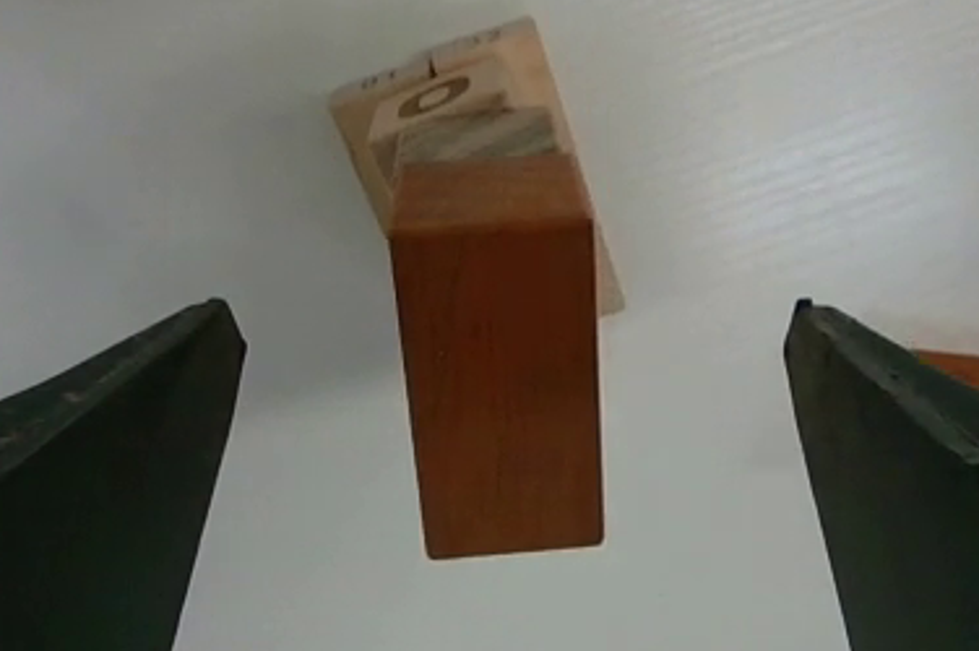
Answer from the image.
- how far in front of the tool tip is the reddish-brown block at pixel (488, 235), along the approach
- 8 mm
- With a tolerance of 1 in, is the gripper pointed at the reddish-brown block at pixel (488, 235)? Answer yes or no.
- Yes
